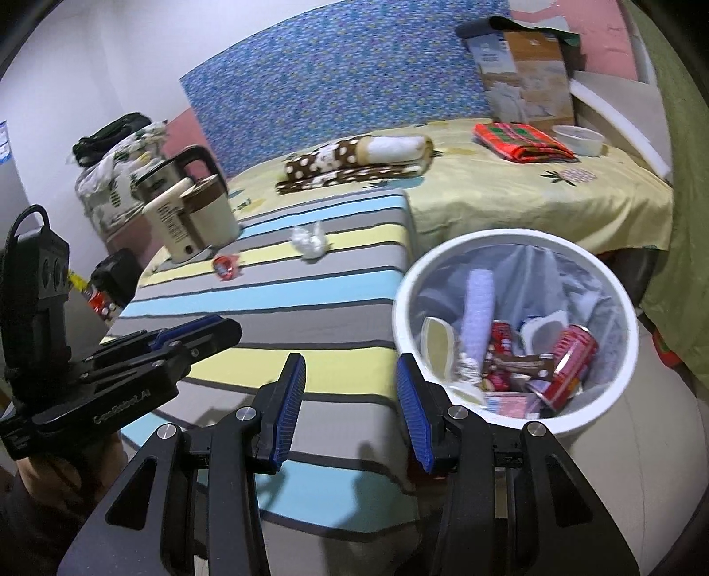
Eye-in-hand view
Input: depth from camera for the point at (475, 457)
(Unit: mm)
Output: It's roughly 55 mm from the lens.
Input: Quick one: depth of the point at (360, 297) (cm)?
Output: It's 27.7 cm away.
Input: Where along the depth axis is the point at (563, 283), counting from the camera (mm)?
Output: Roughly 244 mm.
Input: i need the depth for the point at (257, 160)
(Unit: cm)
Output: Depth: 144.3 cm.
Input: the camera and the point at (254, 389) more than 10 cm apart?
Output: Yes
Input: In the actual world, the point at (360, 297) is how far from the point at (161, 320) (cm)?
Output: My estimate is 33.3 cm.
